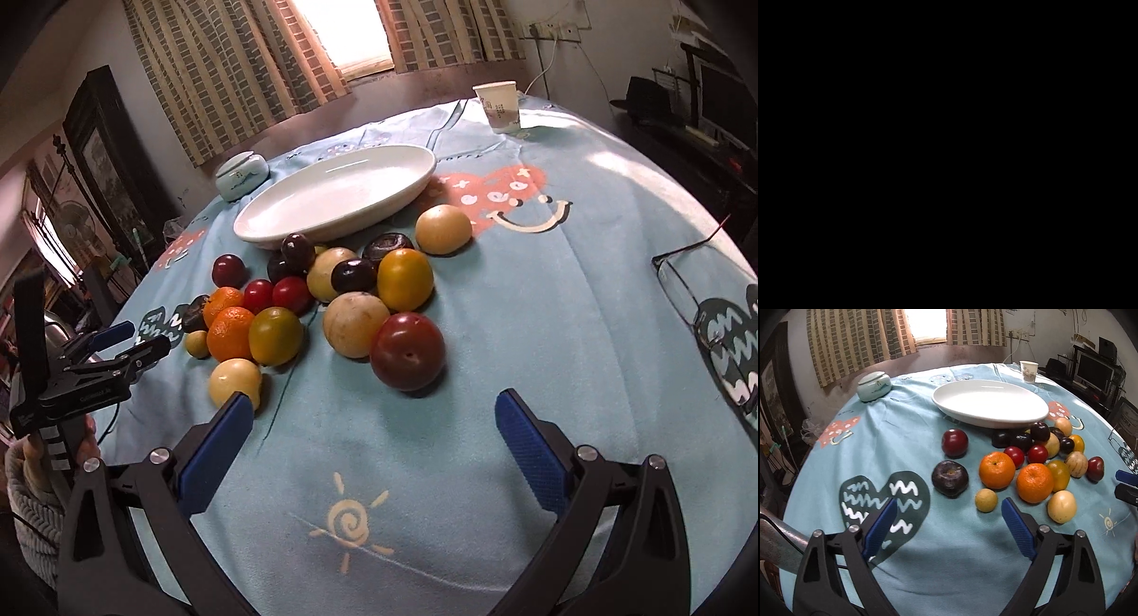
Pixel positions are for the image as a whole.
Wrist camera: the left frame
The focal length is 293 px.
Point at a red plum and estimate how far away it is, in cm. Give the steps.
Location: (407, 350)
Opposite edges: (375, 335), (444, 369)
Apparent span = √((444 − 375)² + (369 − 335)²) = 77 px
Actual span ≈ 3.8 cm
Distance from the camera = focal length × actual span / apparent span = 293 × 3.8 / 77 = 14.5 cm
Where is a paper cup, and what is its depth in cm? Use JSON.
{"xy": [498, 107], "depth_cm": 33.7}
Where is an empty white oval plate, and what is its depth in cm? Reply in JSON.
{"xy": [331, 194], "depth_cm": 37.2}
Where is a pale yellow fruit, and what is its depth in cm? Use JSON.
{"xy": [235, 381], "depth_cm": 16.4}
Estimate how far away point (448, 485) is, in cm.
11.1
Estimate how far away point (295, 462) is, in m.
0.144
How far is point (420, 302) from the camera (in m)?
0.182
